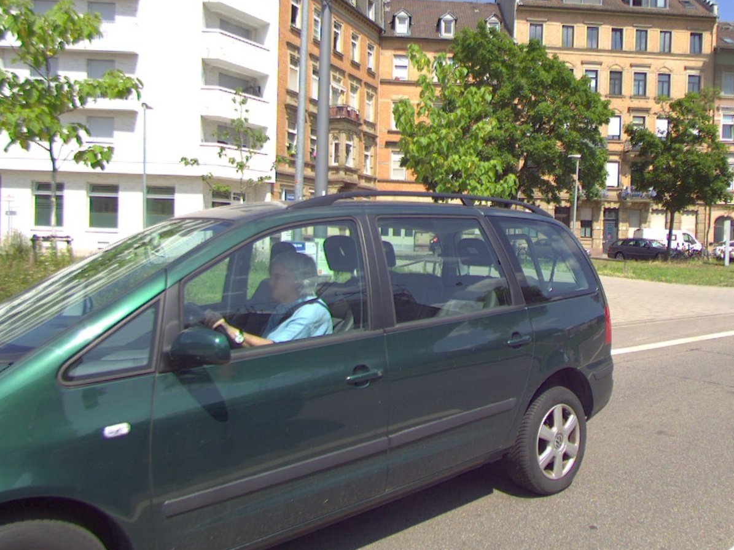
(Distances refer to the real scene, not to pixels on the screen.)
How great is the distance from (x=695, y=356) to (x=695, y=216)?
44.0 metres

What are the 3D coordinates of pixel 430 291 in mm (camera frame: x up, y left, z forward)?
(-107, -423, 4052)

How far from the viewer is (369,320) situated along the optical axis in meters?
4.59

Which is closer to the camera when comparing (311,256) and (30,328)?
(30,328)

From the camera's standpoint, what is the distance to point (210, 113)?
31.1 metres

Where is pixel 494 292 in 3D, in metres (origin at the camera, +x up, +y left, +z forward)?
(-0.10, -0.77, 3.63)

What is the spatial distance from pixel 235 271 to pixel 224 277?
5.1 inches

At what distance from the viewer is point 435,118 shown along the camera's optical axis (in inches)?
587

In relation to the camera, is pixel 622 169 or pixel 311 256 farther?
pixel 622 169

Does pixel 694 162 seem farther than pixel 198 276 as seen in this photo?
Yes

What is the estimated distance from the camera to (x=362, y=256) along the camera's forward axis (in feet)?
10.8

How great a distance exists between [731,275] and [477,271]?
25056 mm

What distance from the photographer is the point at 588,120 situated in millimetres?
28581

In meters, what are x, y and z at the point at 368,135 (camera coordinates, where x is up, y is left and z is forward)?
(9.91, -0.18, 44.61)

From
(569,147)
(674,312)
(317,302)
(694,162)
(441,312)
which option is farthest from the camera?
(694,162)

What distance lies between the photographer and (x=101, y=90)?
10912 millimetres

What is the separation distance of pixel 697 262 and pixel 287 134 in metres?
24.0

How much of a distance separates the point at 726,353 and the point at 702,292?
383 inches

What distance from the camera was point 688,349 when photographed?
8671 mm

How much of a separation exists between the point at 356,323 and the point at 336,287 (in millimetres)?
1567

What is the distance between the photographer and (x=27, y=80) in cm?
1028

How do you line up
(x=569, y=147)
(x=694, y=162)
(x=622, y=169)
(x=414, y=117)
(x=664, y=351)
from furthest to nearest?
(x=622, y=169)
(x=694, y=162)
(x=569, y=147)
(x=414, y=117)
(x=664, y=351)

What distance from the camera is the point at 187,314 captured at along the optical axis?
3931 millimetres
